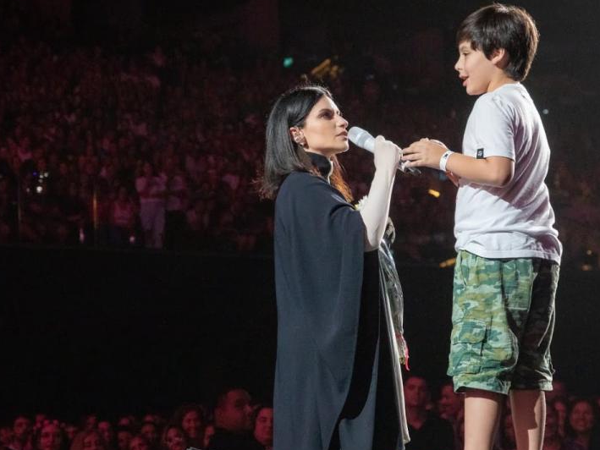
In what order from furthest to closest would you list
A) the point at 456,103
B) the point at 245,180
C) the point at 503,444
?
the point at 456,103
the point at 245,180
the point at 503,444

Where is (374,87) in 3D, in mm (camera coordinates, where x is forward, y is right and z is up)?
(13787, 856, 1581)

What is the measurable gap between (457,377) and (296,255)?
0.55 metres

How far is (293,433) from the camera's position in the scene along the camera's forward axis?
10.6 ft

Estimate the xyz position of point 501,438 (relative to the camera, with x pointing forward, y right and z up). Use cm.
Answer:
(815, 137, -145)

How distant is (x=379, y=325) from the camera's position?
327 cm

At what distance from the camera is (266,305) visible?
918 centimetres

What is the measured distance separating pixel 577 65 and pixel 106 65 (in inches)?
384

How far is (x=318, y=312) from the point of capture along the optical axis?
3246mm

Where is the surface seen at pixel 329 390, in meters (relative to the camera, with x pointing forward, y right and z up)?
(3.21, 0.08, -0.44)

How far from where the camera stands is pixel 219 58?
521 inches

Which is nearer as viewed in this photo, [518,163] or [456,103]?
[518,163]

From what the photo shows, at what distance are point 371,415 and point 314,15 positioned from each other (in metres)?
15.1

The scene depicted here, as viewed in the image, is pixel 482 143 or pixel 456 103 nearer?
pixel 482 143

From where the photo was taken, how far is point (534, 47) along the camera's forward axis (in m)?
3.45

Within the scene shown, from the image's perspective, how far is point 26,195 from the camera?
26.4 feet

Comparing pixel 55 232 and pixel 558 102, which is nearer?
pixel 55 232

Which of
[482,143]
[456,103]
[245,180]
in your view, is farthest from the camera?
[456,103]

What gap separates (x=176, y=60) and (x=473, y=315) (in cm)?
951

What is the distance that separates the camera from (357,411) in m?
3.21

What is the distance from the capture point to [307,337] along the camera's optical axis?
324cm

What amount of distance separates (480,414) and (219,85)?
9.01m

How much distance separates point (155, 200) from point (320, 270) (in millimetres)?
5587
